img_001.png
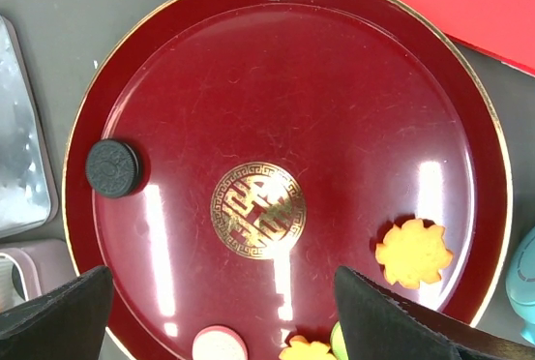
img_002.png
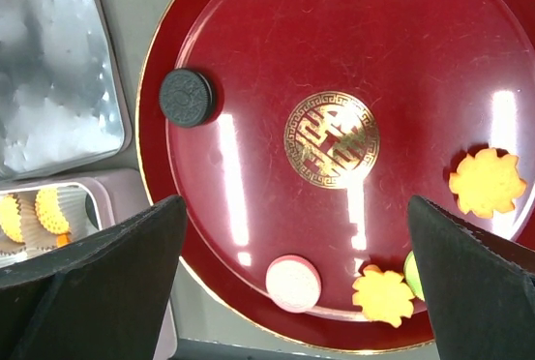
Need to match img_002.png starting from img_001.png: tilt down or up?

Down.

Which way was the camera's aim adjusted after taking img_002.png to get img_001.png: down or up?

Up.

